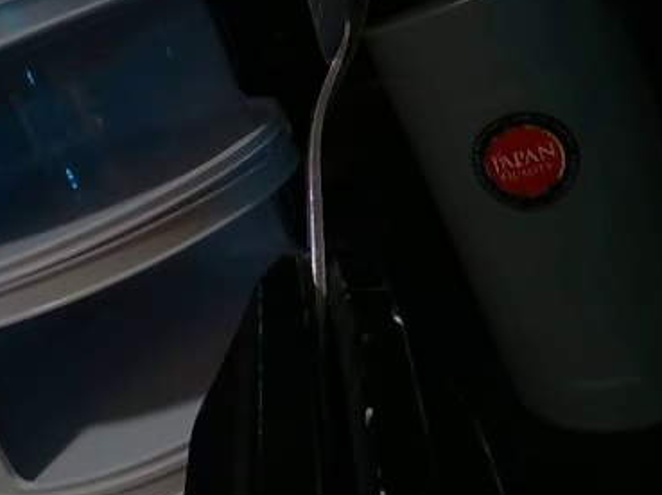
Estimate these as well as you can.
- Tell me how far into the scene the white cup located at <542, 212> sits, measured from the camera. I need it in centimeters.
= 35.8
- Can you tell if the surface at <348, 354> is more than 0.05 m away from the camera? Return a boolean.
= True
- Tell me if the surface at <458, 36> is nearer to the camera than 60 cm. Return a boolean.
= True
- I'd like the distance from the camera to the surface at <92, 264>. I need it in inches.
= 11.6
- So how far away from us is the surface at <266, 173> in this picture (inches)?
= 13.0
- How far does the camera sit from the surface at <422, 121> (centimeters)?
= 36.7
